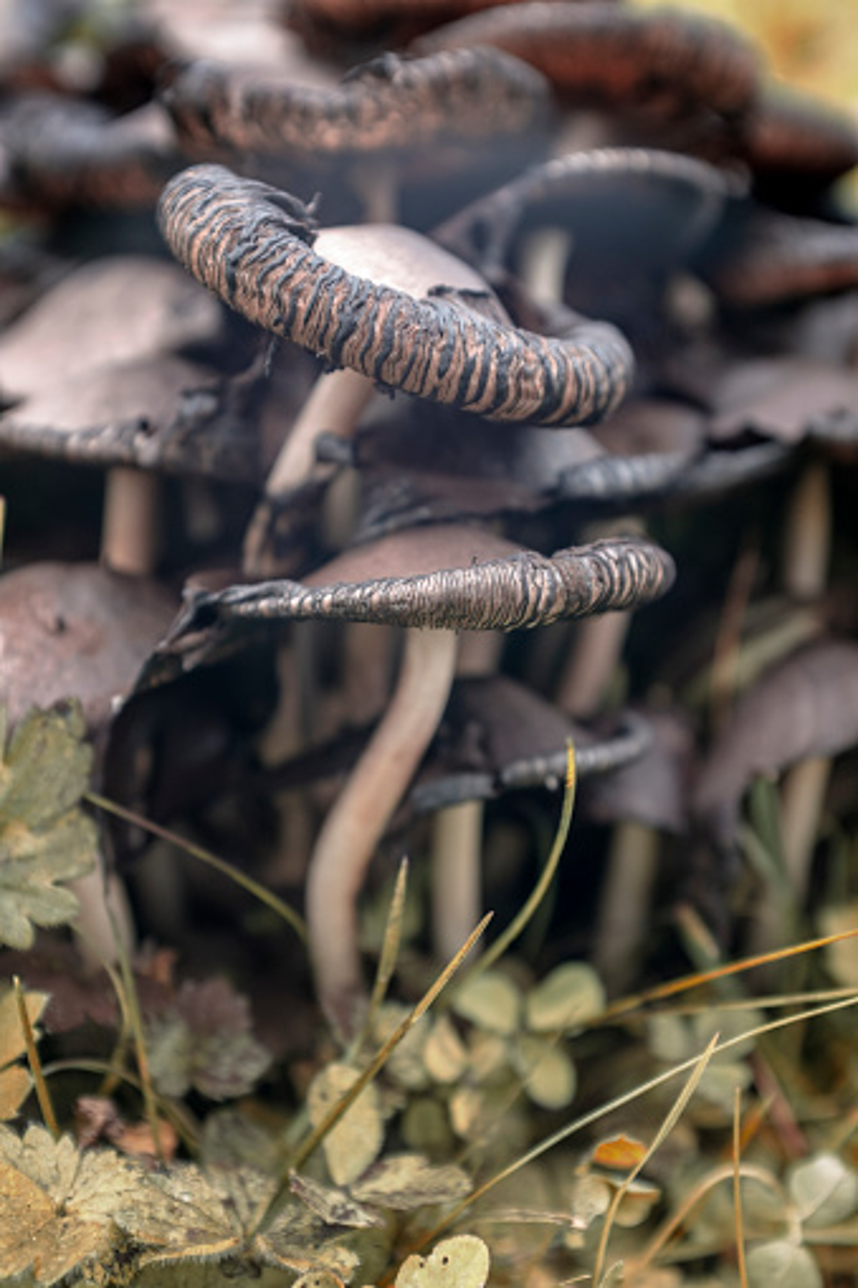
Q: Tell which is farther away: point <639, 664> or the mushroom cap at <446, 583>.
A: Point <639, 664>
Q: Tell which is farther away: the grey mushroom cap at <383, 317> or the green leaf at <206, 1043>.
A: The green leaf
Q: Tell which is farther away: point <641, 684> or point <117, 426>.
A: Point <641, 684>
Q: Tell which is farther away: point <603, 644> or the mushroom stem at <373, 818>.
A: Point <603, 644>
Q: How far is the mushroom cap at <446, 583> away from the grey mushroom cap at <383, 317>? Use millimeters.
A: About 40mm
Q: Could you tell me how far apart the mushroom stem at <373, 818> and the green leaf at <206, 1043> really are? Use millimeters.
A: About 49mm
Q: How long would a straight line from point <641, 684> to point <639, 664> be? Use millimeters.
A: About 5mm
Q: How far are point <117, 426> and point <603, 644> from each other? Use millimeters.
A: About 113mm
